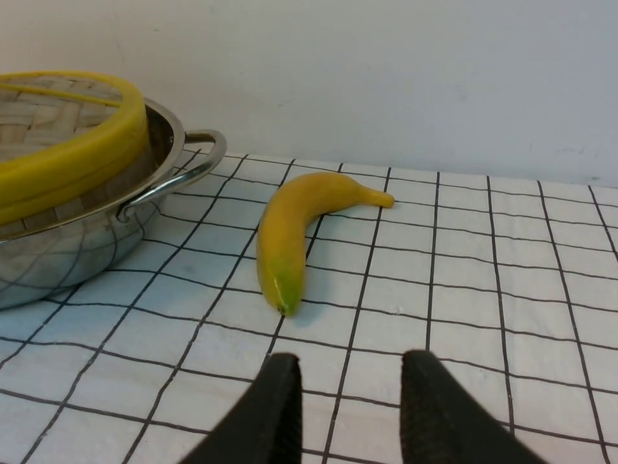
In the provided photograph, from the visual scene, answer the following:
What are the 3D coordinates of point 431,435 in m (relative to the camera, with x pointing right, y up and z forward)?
(0.019, -0.032, 0.092)

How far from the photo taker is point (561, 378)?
13.46 inches

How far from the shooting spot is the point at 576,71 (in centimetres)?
50.7

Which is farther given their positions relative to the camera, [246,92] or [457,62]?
[246,92]

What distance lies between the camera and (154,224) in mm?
479

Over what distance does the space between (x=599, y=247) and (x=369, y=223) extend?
18.6 cm

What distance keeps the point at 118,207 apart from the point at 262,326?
11.8cm

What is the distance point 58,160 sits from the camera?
35.4 centimetres

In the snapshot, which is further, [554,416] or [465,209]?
[465,209]

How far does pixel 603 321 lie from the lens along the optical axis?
1.268ft

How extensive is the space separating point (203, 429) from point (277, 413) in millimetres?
238

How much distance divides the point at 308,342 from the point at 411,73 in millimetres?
290

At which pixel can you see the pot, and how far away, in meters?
(38, 258), 0.360 meters

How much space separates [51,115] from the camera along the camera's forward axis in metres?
0.400

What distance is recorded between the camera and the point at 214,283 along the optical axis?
0.417m

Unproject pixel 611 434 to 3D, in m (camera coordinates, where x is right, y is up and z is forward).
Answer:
(0.163, -0.109, 0.308)

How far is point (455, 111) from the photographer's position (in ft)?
1.791

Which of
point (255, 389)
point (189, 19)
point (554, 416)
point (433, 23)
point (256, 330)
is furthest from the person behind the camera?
point (189, 19)

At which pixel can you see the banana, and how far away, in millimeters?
(288, 238), 416 millimeters
